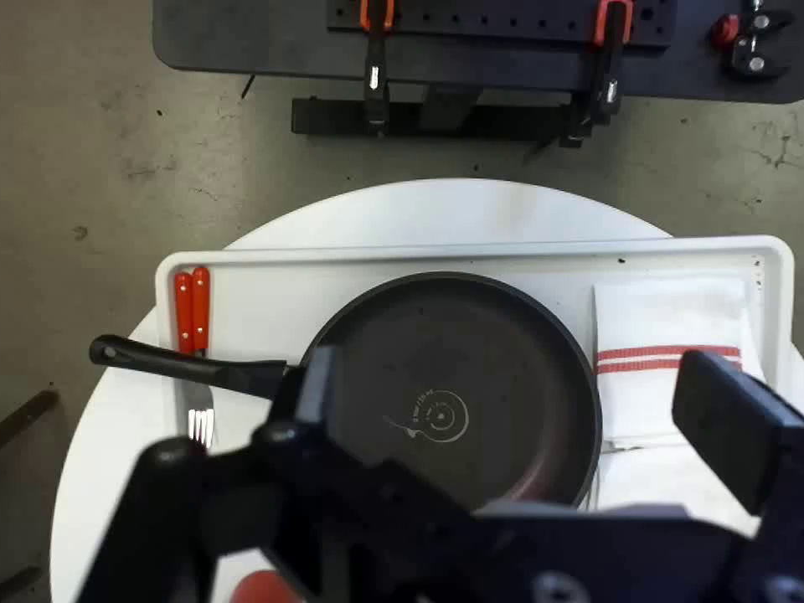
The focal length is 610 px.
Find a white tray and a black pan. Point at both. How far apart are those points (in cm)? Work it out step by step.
White tray: pixel (279, 287), depth: about 69.1 cm
Black pan: pixel (469, 392), depth: about 66.4 cm
Gap across the image: about 23.9 cm
Depth gap = 69.1 - 66.4 = 2.7 cm
Straight-line distance = sqrt(gap across the image^2 + depth gap^2) = sqrt(23.9^2 + 2.7^2) = 24.1 cm
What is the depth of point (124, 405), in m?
0.710
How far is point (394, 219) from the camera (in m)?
0.689
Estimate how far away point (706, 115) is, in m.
1.392
